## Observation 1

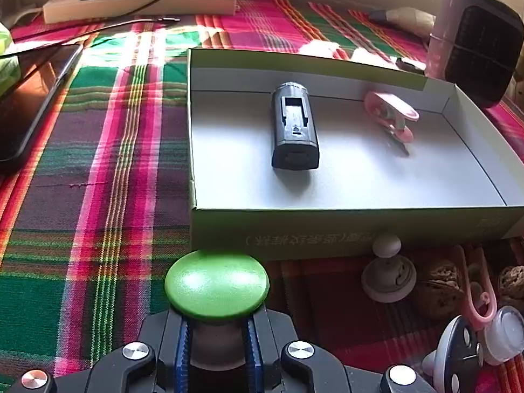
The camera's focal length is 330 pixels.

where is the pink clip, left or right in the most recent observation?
right
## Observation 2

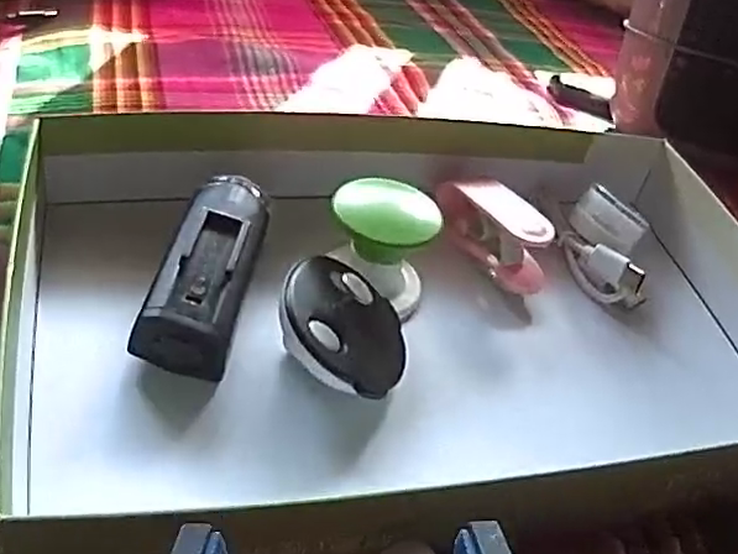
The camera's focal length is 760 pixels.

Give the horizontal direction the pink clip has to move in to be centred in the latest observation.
left
